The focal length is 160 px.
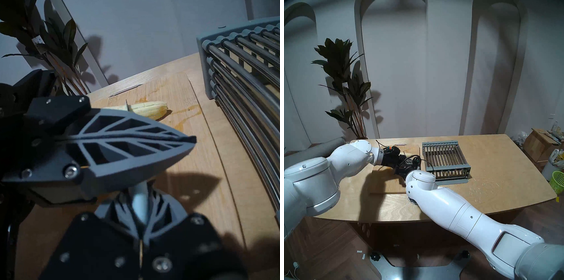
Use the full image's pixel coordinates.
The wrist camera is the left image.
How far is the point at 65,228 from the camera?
0.16 meters

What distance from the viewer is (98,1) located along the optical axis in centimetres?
110.1

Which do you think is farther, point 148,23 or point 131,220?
point 148,23

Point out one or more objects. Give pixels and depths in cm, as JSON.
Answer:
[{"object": "large light-brown bamboo cutting board", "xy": [201, 156], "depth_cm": 15.3}]

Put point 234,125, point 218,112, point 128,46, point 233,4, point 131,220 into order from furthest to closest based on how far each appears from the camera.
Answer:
point 128,46
point 233,4
point 218,112
point 234,125
point 131,220

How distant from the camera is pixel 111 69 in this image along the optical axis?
1505 mm

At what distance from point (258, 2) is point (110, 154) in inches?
70.56

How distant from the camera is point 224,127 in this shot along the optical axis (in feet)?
0.61

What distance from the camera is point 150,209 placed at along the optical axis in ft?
0.29

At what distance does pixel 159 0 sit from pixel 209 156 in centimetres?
144.8

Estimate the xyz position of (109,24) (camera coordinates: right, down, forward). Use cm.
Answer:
(-25.4, -96.4, 123.2)

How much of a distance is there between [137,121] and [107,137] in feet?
0.07

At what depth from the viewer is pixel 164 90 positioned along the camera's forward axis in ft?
0.87

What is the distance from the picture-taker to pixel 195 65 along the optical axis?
1.052 ft

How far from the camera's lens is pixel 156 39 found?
1.30 m

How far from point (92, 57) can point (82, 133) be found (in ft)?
5.14

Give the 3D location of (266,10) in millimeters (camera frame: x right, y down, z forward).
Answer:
(1092, -1125, 1028)

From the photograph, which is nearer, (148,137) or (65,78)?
(148,137)
